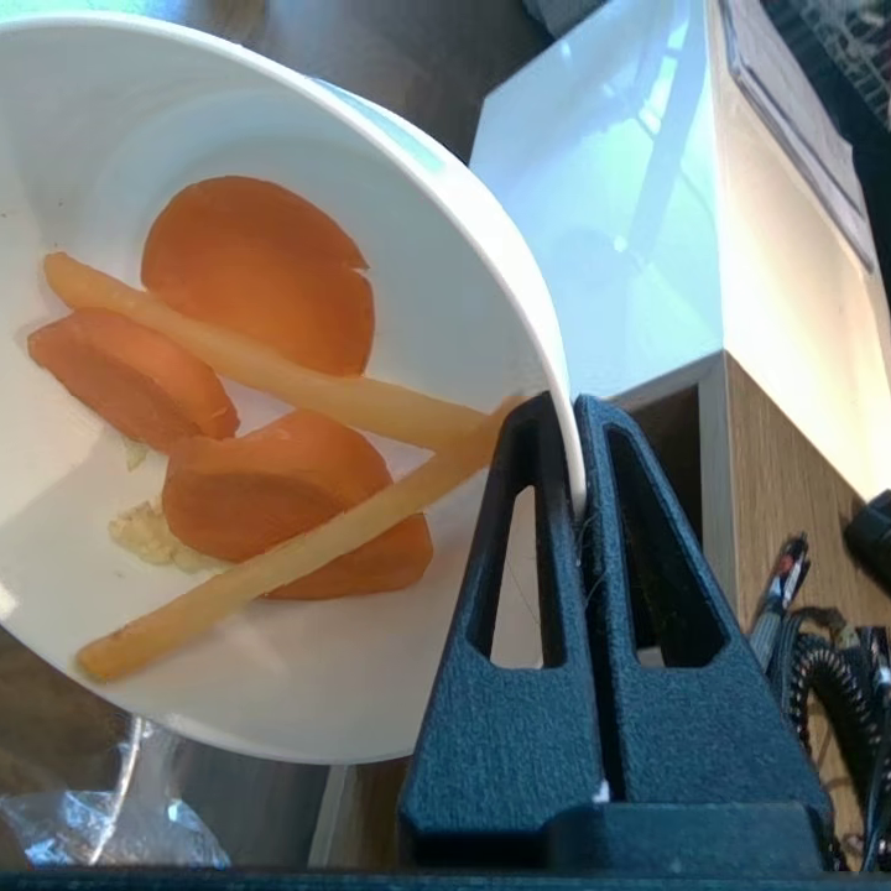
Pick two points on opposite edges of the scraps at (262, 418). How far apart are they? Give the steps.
Real size: about 8.4 cm
Edge pixels: (189, 186), (320, 598)
Size in the image = sqrt((320 - 189)^2 + (598 - 186)^2) = 432 px
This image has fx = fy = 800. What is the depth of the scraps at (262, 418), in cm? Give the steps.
Depth = focal length * real size / size in the image = 800 * 8.4 / 432 = 15.6 cm
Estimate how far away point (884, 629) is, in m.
0.442
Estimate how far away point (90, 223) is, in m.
0.147
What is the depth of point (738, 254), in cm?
55.1
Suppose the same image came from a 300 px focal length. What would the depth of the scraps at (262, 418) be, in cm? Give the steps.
Depth = focal length * real size / size in the image = 300 * 8.4 / 432 = 5.8 cm
